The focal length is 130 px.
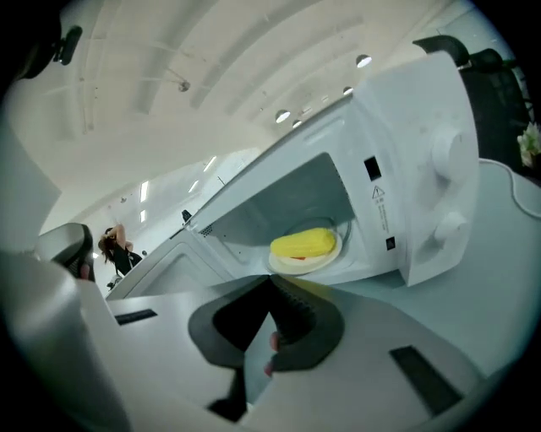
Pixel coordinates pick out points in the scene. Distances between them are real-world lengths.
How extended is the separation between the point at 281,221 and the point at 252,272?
8.23 inches

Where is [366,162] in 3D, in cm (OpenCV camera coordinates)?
(9.2, -4.9, 10.1)

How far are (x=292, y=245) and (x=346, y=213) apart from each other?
0.16 metres

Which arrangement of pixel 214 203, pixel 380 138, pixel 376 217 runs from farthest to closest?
pixel 214 203 → pixel 376 217 → pixel 380 138

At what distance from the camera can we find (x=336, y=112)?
0.289 ft

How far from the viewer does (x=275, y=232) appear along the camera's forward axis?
17.80 inches

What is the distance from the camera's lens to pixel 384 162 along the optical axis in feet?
0.30

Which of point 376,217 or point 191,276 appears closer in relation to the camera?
point 376,217

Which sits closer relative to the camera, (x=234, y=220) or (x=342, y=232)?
(x=342, y=232)

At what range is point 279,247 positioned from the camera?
0.947 ft

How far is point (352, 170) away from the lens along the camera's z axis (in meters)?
0.11

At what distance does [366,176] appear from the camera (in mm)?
108

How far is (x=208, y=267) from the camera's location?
0.28 metres

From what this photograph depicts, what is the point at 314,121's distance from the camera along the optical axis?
0.324ft

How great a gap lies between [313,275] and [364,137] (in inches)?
8.91

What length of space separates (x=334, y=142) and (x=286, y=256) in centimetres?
24.3

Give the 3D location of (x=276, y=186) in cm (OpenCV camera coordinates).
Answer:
(2.0, -8.8, 41.2)

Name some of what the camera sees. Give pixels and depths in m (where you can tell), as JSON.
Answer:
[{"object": "yellow corn", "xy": [303, 244]}, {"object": "white plate", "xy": [291, 263], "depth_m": 0.262}]
